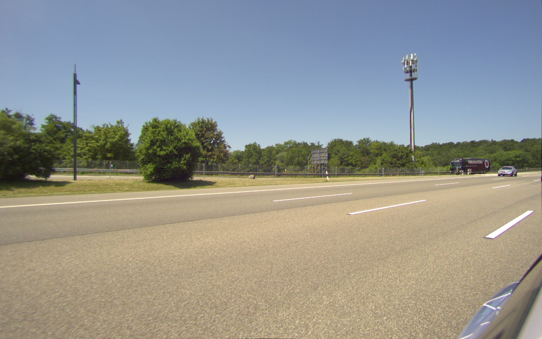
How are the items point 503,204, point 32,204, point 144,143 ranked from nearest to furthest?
point 32,204, point 503,204, point 144,143

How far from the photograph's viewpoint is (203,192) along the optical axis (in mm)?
14647

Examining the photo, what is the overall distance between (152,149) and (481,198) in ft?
70.1

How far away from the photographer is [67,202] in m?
10.6

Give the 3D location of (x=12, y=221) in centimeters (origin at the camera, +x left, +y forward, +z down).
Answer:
(641, 706, 133)

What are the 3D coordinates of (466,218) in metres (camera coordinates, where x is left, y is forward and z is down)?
(-5.81, 8.18, 1.46)

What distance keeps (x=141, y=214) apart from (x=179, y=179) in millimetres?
17054

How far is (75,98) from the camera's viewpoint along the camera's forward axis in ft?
76.0

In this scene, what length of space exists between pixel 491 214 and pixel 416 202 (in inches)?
112

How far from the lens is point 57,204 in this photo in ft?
32.4

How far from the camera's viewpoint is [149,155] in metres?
23.1

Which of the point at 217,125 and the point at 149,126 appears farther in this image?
the point at 217,125

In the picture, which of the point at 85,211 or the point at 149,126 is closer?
the point at 85,211

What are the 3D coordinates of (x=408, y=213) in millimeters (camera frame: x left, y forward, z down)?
(-4434, 8829, 1427)

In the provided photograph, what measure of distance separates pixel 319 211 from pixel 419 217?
2.88 m

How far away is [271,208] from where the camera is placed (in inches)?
380

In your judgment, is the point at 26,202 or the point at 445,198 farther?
the point at 445,198

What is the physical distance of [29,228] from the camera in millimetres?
6307

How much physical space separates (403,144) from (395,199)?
60.4 metres

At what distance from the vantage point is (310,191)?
1633 centimetres

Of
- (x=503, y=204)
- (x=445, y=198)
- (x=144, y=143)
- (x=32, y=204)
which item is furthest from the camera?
(x=144, y=143)

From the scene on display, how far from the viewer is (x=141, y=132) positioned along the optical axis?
23.7 meters

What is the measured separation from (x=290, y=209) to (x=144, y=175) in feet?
55.3
